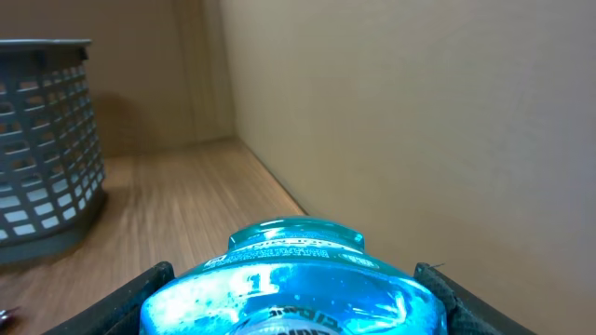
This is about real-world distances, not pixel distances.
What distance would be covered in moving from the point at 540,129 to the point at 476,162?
4.7 cm

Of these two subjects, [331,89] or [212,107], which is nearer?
[331,89]

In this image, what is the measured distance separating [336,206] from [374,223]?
3.25 inches

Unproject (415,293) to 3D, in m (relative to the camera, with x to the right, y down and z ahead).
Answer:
(0.029, 0.030, 0.071)

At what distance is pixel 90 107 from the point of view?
0.53 metres

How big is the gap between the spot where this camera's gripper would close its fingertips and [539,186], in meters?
0.16

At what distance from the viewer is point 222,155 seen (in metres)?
0.75

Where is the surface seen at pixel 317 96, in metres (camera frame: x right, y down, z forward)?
(0.029, -0.094, 0.403)

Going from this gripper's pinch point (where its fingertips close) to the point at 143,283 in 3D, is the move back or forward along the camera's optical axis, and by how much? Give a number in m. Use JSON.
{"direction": "back", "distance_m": 0.018}

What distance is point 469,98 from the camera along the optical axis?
20.1 cm

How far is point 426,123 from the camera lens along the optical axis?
24.1 centimetres

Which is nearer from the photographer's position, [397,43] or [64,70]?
[397,43]

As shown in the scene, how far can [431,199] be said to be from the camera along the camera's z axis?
254 millimetres

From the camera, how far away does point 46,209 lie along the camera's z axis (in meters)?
0.40

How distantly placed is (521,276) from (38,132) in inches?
19.86

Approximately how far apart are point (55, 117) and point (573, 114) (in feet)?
1.68

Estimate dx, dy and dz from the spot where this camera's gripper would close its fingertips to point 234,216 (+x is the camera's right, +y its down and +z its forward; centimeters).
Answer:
(-10.0, 4.7, 40.5)

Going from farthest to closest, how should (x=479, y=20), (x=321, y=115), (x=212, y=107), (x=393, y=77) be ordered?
(x=212, y=107) > (x=321, y=115) > (x=393, y=77) > (x=479, y=20)

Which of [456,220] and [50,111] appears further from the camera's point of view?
[50,111]

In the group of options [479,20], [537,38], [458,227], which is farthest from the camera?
[458,227]

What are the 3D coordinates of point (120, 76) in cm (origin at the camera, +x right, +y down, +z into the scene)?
(-42.5, -22.0, 73.1)

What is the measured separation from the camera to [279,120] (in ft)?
1.81

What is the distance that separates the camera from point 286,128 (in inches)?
20.67

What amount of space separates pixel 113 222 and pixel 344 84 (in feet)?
1.42

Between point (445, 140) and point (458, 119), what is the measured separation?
0.02 metres

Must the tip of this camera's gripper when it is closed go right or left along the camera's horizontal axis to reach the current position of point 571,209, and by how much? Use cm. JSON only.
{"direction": "right", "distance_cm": 14.7}

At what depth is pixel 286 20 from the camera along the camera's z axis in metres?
0.44
